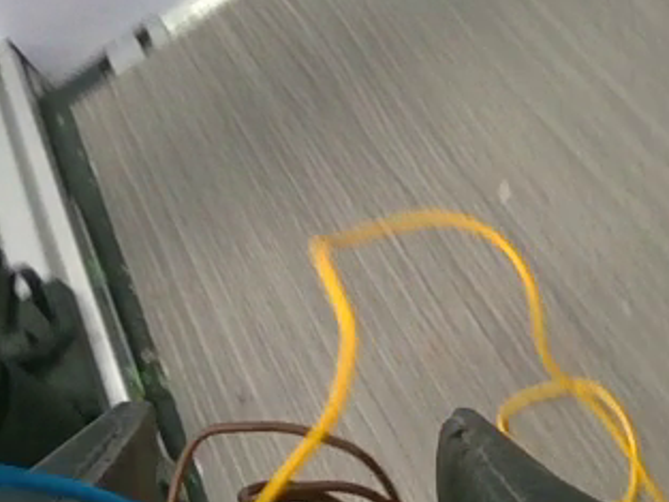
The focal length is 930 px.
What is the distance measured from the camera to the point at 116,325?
1.443ft

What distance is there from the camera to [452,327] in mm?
368

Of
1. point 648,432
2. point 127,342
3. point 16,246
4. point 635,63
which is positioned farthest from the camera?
point 16,246

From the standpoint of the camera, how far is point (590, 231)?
1.203 ft

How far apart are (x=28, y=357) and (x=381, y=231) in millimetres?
174

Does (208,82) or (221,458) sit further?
(208,82)

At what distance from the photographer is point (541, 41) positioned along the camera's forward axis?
16.83 inches

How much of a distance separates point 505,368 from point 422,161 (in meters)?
0.112

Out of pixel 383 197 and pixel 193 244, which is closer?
pixel 383 197

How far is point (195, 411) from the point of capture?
39.5cm

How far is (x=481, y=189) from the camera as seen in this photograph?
39.8 centimetres

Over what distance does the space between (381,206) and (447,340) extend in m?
0.077

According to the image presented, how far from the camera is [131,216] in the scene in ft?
1.553

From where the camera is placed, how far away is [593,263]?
1.178 ft

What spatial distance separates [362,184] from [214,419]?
12.5cm

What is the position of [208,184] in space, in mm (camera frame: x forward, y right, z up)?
(464, -63, 32)

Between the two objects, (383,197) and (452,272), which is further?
(383,197)

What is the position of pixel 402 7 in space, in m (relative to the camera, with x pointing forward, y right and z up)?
(0.476, 0.034, 0.122)

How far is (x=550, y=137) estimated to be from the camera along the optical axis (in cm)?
39.8

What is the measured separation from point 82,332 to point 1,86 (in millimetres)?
221

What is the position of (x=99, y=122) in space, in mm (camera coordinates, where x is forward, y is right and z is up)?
(525, -133, 72)

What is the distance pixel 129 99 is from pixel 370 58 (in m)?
0.147

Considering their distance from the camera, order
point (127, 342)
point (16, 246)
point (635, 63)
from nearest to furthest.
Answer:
1. point (635, 63)
2. point (127, 342)
3. point (16, 246)
